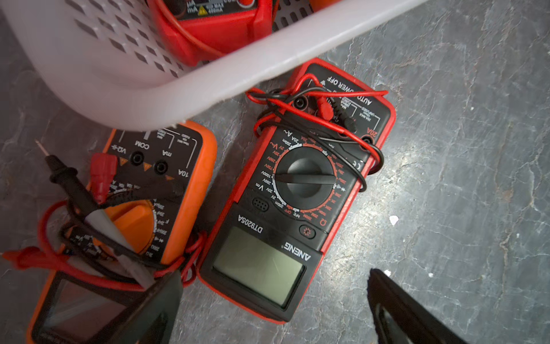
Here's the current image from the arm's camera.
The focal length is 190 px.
Would you say the orange multimeter seen at (178,179) is left or right of the gripper? -> Left
How far forward must the end effector still travel before its fingertips draw even with the orange multimeter seen at (178,179), in meters? -> Approximately 0.057 meters
In the wrist image, what vertical offset does the orange multimeter seen at (178,179) have from the end effector's pointing axis, in meters? -> 0.022 meters up
